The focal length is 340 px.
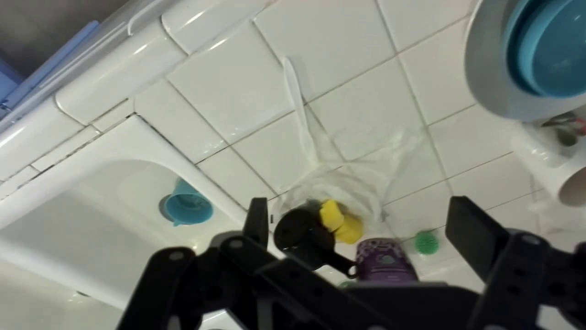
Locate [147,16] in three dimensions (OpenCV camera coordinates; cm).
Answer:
(-16.0, -16.1, 36.0)

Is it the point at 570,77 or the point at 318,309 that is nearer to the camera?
the point at 318,309

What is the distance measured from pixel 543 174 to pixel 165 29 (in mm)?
438

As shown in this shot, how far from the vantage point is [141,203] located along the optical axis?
690mm

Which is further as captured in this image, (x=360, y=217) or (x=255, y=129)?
(x=360, y=217)

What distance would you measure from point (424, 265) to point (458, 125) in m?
0.326

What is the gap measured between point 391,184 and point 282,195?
0.158 m

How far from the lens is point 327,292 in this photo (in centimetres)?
8.5

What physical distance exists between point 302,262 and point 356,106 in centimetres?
22.7

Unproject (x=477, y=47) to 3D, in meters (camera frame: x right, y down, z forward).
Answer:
(0.173, -0.113, 0.320)

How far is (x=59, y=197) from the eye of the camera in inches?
23.93

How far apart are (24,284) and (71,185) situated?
0.632 metres

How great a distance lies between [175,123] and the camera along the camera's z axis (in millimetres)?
392

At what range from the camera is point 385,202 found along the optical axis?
1.678ft

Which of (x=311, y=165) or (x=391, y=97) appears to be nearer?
(x=391, y=97)

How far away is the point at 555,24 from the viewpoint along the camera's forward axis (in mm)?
321

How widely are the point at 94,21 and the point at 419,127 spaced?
1.132 m

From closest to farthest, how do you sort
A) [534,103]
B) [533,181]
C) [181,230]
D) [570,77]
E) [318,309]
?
[318,309] → [570,77] → [534,103] → [533,181] → [181,230]

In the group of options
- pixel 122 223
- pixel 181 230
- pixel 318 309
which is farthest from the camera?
pixel 181 230

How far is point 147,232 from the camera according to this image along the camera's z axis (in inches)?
29.34

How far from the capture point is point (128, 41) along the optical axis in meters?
0.333

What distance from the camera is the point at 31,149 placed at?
0.400 meters

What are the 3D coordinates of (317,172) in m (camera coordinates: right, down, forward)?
(0.029, 0.008, 0.457)
